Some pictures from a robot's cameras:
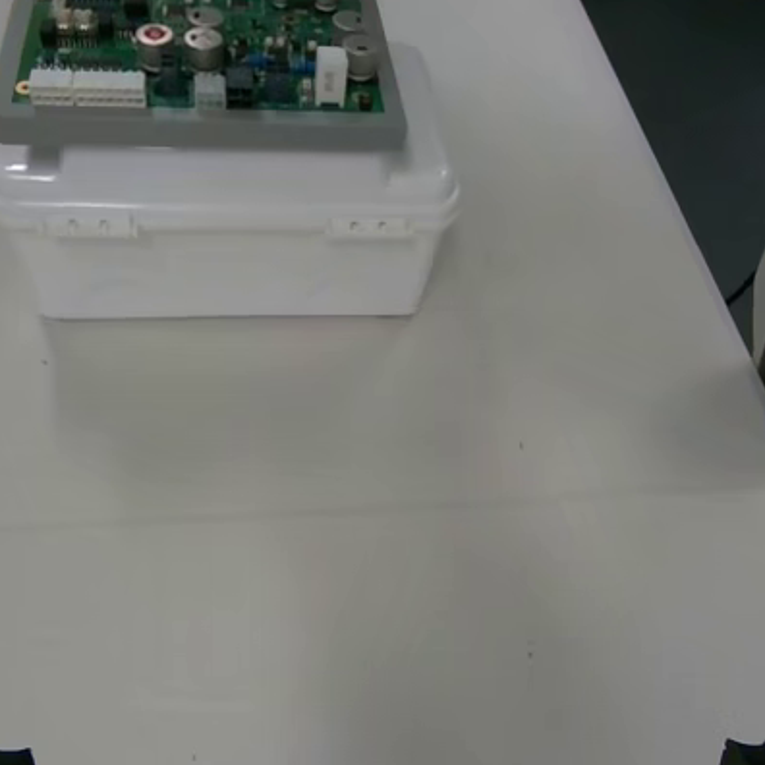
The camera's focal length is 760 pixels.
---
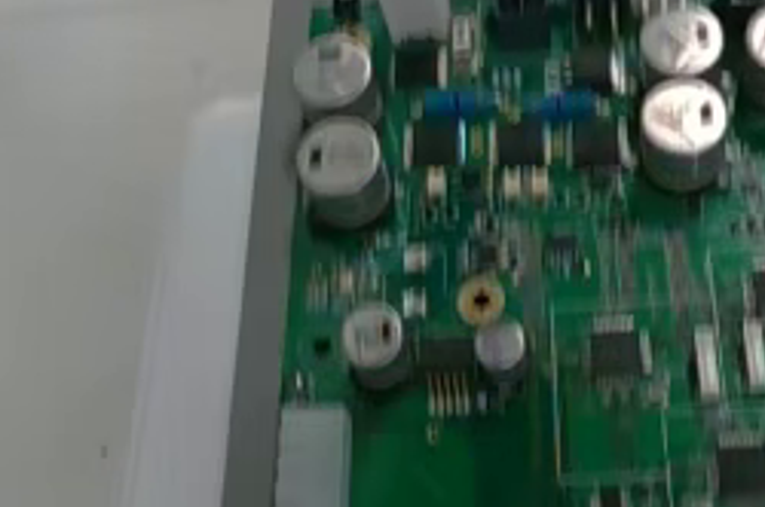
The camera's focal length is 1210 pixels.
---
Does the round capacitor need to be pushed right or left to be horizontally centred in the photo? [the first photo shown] right
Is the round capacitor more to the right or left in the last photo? right
